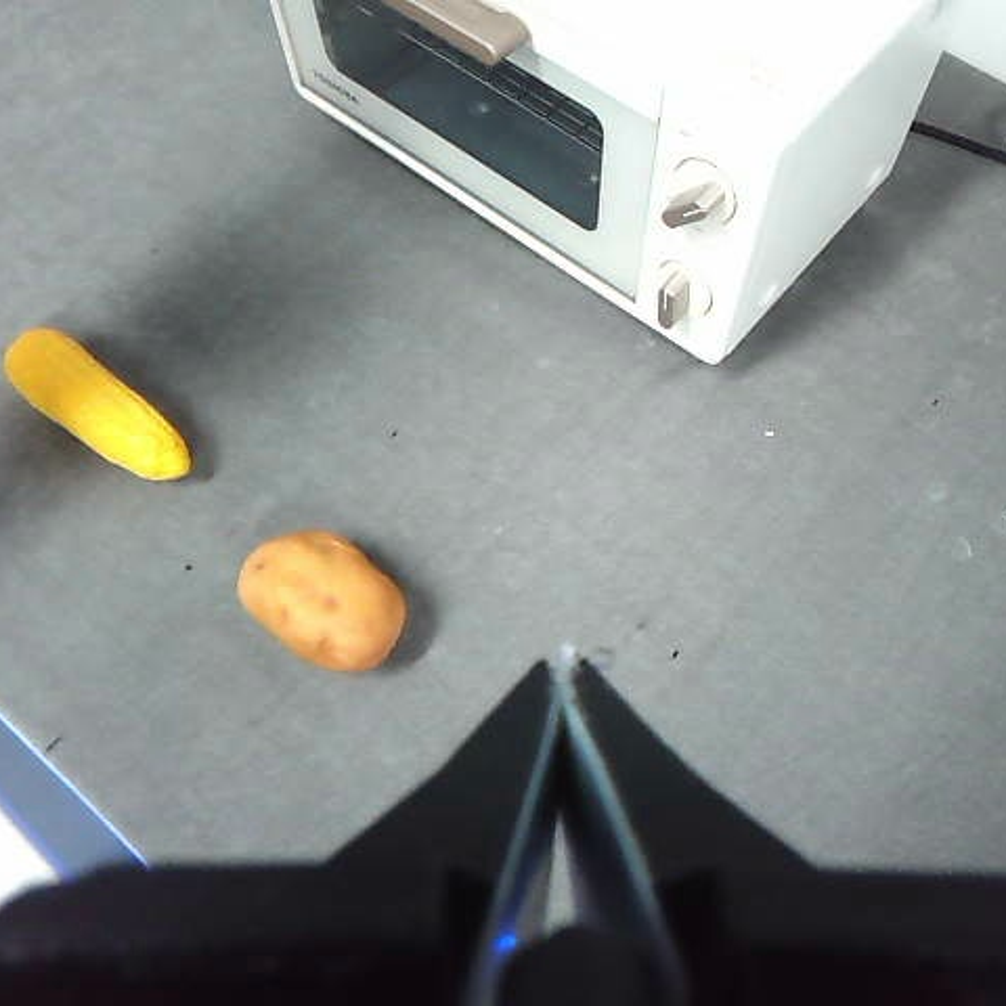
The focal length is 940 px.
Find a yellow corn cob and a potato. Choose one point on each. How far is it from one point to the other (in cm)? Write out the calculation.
Yellow corn cob: at (95, 405), depth ≈ 54.3 cm
Potato: at (321, 600), depth ≈ 47.7 cm
Gap in the image plane ≈ 17.9 cm
Depth gap = 54.3 − 47.7 = 6.6 cm
Distance = √(gap in the image plane² + depth gap²) = √(17.9² + 6.6²) = 19.1 cm
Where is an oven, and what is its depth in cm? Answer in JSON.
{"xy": [717, 126], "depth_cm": 43.9}
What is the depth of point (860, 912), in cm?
5.5
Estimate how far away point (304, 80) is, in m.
0.652
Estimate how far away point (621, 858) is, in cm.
8.6
